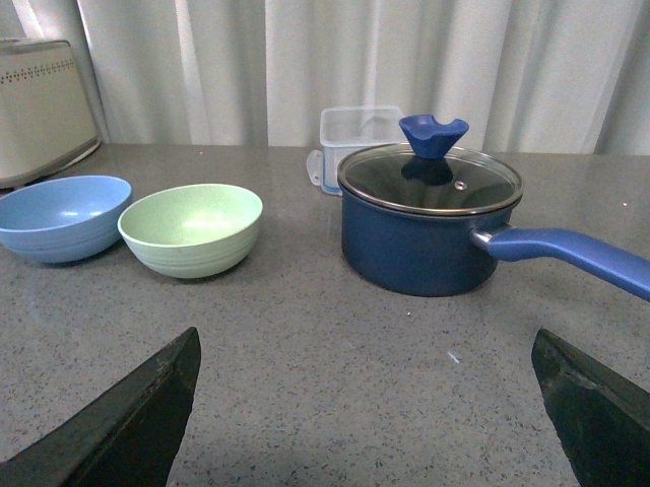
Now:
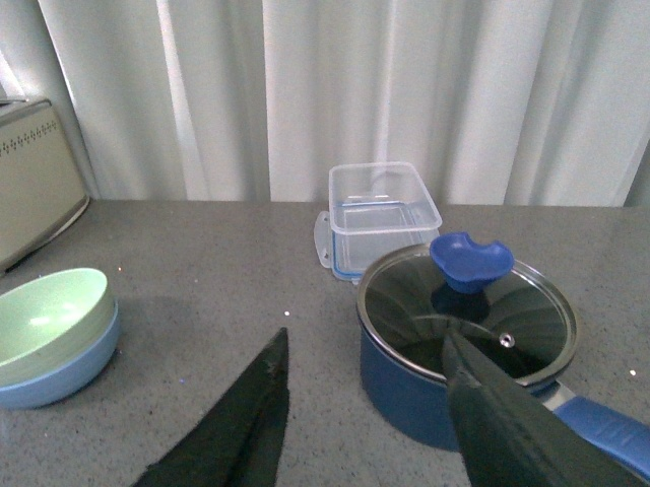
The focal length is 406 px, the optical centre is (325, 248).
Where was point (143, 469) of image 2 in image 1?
[150, 303]
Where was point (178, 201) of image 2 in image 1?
[183, 145]
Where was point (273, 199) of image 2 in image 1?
[270, 144]
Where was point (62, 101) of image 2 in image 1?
[80, 48]
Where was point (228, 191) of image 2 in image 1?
[229, 138]
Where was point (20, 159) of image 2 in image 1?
[41, 88]
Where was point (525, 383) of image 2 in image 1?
[474, 211]
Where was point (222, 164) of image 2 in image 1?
[224, 109]
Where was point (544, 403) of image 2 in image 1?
[490, 232]
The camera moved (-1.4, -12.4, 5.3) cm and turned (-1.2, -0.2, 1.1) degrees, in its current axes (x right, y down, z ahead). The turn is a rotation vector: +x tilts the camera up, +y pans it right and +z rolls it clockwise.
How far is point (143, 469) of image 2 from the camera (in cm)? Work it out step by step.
In image 1: (150, 303)
Lens distortion: small
Corrected for the turn = (150, 303) rotated by (1.2, 0.2, -1.1) degrees = (153, 298)
Disparity in y = 298 - 469 = -171 px
Pixels from centre = 298 - 248 = 50 px
Depth = (focal length × move down - pixels from centre × move ahead) / disparity = (406 × (-12.4) - 50 × 5.3) / (-171) = (-5034.4 - 265) / (-171) = -5299.4 / (-171) = 31.0 cm
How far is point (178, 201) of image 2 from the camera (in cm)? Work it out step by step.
In image 1: (183, 145)
Lens distortion: small
Corrected for the turn = (183, 145) rotated by (1.2, 0.2, -1.1) degrees = (182, 139)
Disparity in y = 139 - 201 = -62 px
Pixels from centre = 139 - 248 = -109 px
Depth = (focal length × move down - pixels from centre × move ahead) / disparity = (406 × (-12.4) - (-109) × 5.3) / (-62) = (-5034.4 - (-577.7)) / (-62) = -4456.7 / (-62) = 71.9 cm
